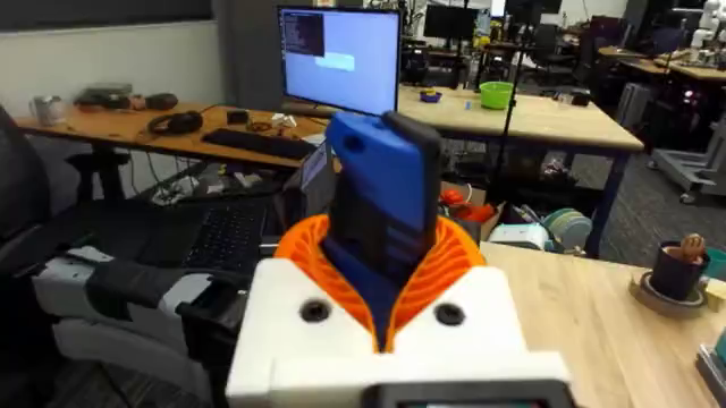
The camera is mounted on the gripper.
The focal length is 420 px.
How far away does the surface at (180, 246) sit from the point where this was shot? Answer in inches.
32.8 in from the camera.
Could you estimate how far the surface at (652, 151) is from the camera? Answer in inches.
Close to 156.5 in.
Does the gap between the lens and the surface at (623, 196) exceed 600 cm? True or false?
false
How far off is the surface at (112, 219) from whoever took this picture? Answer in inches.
It's roughly 62.6 in from the lens.
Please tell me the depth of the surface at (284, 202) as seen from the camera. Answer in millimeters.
Somewhere near 986 mm.
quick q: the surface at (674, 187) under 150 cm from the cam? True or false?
false
